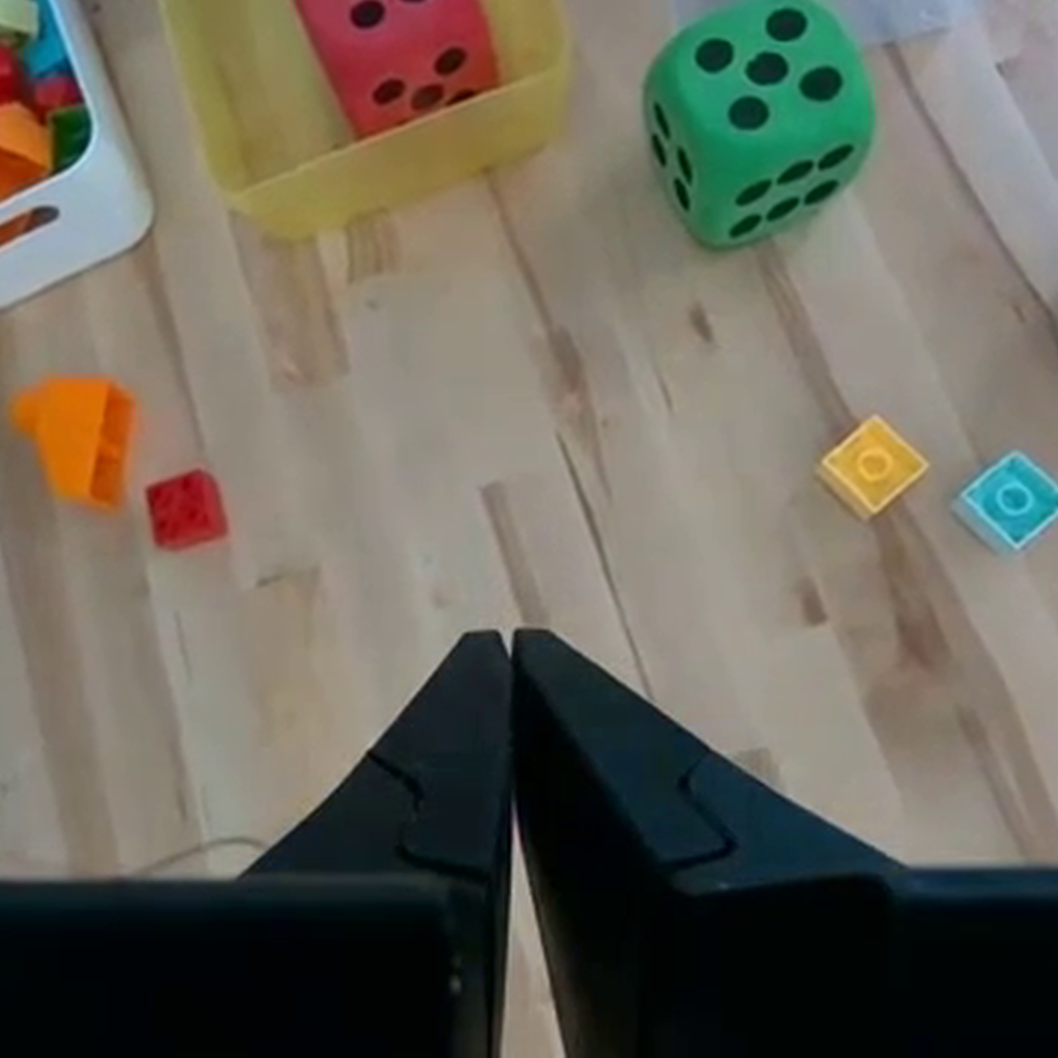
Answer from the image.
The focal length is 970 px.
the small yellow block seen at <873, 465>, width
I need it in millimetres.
39 mm.
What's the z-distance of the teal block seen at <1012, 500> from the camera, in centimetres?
41.3 cm.
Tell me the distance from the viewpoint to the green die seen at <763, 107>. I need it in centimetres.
40.7 cm.
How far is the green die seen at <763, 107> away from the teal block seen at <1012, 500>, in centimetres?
19.9 cm.
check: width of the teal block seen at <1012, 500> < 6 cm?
Yes.
